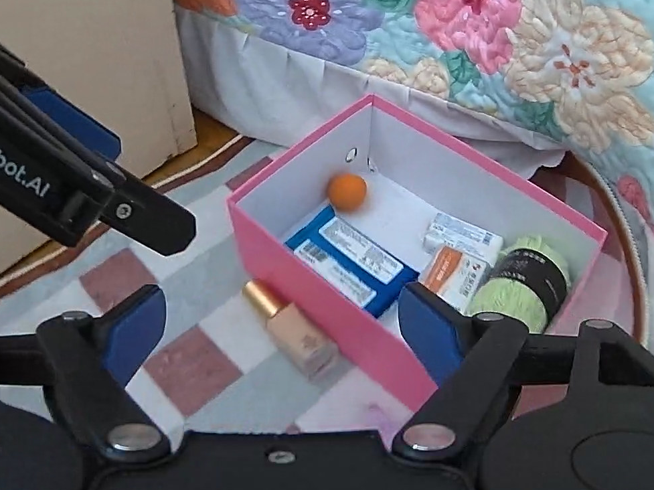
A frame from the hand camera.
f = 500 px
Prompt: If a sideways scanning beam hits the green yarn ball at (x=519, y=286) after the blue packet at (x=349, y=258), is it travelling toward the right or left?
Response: Right

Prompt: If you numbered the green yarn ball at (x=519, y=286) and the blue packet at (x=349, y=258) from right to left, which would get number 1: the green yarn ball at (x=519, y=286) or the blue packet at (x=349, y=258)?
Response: The green yarn ball

